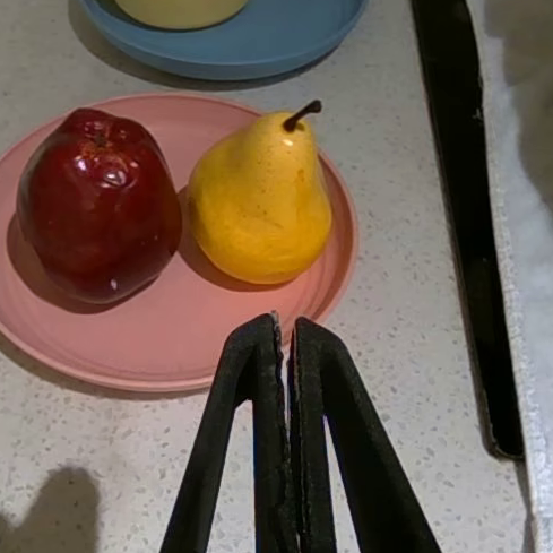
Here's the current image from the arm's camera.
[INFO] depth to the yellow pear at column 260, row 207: 0.335 m
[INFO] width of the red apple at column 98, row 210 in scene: 0.071 m
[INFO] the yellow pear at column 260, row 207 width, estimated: 0.064 m
